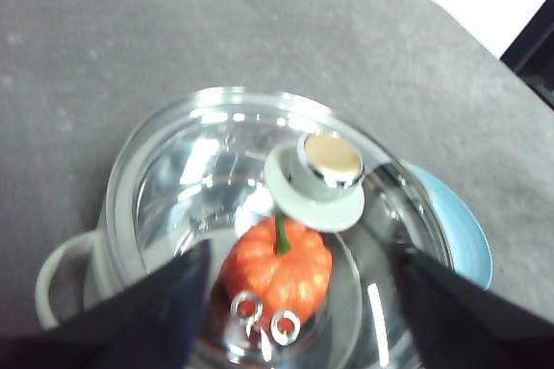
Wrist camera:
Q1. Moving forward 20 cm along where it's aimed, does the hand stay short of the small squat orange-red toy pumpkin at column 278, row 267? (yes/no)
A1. No.

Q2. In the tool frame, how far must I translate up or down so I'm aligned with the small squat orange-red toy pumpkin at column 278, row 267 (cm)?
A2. 10.4 cm down.

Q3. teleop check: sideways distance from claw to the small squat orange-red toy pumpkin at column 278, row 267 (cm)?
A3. 1.7 cm to the left.

